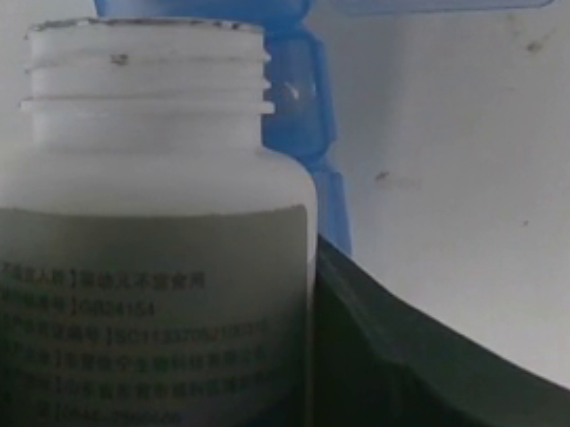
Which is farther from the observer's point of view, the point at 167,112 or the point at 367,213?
the point at 367,213

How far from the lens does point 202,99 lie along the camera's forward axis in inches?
4.16

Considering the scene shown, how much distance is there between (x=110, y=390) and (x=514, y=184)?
12.8cm

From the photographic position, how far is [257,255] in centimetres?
10.5

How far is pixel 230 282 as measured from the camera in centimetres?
10.3

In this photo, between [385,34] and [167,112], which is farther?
[385,34]

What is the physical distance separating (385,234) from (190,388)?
0.354 feet

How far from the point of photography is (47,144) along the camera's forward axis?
107 mm

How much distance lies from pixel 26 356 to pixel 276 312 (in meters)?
0.033

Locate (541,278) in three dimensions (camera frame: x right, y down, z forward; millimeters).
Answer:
(63, 16, 216)

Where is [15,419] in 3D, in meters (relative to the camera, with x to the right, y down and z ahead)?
(-0.035, 0.027, 0.104)

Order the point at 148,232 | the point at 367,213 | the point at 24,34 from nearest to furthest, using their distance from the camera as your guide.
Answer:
the point at 148,232 → the point at 24,34 → the point at 367,213

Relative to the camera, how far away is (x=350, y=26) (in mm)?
174

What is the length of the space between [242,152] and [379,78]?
78 mm

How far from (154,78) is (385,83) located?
0.291 feet

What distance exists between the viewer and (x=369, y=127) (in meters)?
0.187

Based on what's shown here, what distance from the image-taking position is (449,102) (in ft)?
0.613

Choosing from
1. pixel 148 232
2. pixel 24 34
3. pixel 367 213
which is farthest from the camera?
pixel 367 213

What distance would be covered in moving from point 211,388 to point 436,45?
0.104 m

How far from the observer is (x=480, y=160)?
19.6 cm

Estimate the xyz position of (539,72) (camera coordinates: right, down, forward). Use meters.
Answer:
(0.055, -0.031, 0.186)

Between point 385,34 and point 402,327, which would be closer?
point 402,327

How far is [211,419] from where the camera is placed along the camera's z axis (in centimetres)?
10.4
